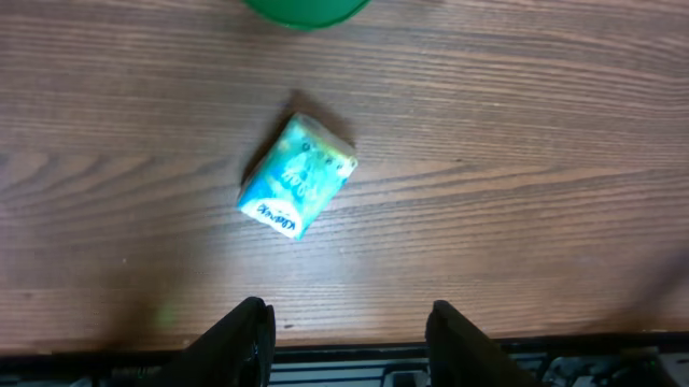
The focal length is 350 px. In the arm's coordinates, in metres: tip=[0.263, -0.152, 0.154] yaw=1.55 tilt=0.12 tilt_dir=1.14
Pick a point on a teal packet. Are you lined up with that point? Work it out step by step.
Teal packet: pixel (307, 166)
Going straight down, the gripper lands at: (320, 140)
Offset right in the picture ≈ -0.009 m
Offset up in the picture ≈ -0.016 m
Picture right, in the arm's axes = (cos(yaw), sin(yaw)) = (cos(1.55), sin(1.55)) = (0.021, 1.000)
Picture up, in the arm's axes = (-sin(yaw), cos(yaw)) = (-1.000, 0.021)
Move = offset right × picture right + offset up × picture up = -0.009 × (0.021, 1.000) + (-0.016) × (-1.000, 0.021) = (0.016, -0.009) m
Target = tip + move = (0.263, -0.152) + (0.016, -0.009) = (0.279, -0.161) m
Distance to move = √(0.016² + (-0.009)²) = 0.018 m
Lined up (within 0.02 m)? 0.018 < 0.02, so yes
